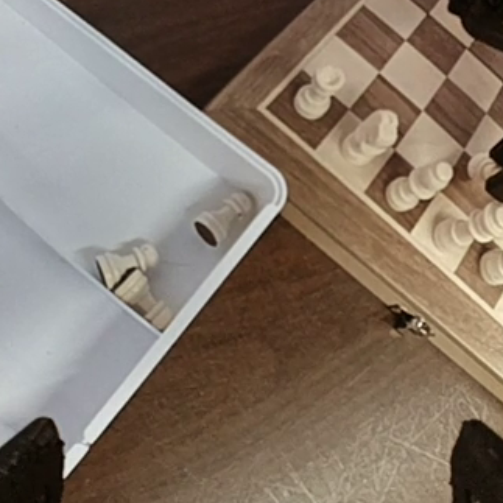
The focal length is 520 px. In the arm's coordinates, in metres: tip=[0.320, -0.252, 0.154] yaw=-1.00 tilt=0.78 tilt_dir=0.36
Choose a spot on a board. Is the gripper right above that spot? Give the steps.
Board: pixel (383, 25)
Going straight down, the gripper lands at: (194, 397)
Offset right in the picture ~ 0.093 m
Offset up in the picture ~ 0.192 m
Picture right, in the arm's axes = (cos(yaw), sin(yaw)) = (cos(-1.00), sin(-1.00)) = (0.540, -0.841)
Picture up, in the arm's axes = (-sin(yaw), cos(yaw)) = (0.841, 0.540)
Move = offset right * picture right + offset up * picture up = 0.093 * (0.540, -0.841) + 0.192 * (0.841, 0.540) = (0.212, 0.025) m
Target = tip + move = (0.320, -0.252) + (0.212, 0.025) = (0.532, -0.227) m
Distance to move = sqrt(0.212**2 + 0.025**2) = 0.213 m
Lined up (within 0.02 m)? 0.213 >= 0.02, so no
